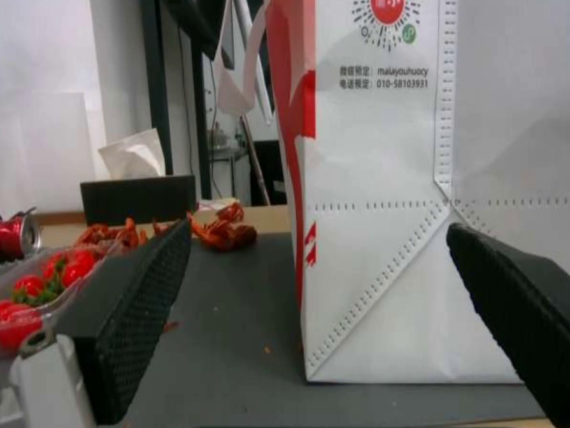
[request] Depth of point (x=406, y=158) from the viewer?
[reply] 20.3cm, roughly.
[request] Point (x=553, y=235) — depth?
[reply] Roughly 19.9cm.
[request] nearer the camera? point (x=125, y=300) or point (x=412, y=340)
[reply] The nearer one is point (x=125, y=300).
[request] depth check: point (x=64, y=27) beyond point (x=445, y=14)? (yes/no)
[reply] Yes
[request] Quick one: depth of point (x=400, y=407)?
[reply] 20.6cm, roughly.
